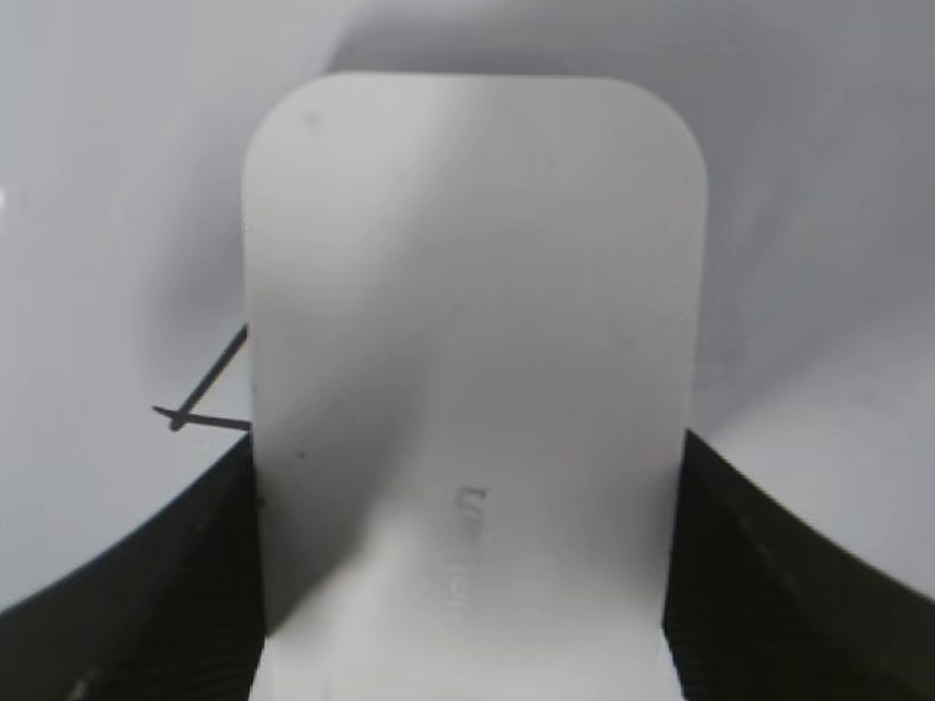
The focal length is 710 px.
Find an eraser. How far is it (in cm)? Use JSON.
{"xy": [468, 367], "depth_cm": 9.2}
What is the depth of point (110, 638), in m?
0.07
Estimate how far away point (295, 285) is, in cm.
9.1
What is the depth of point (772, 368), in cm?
13.8
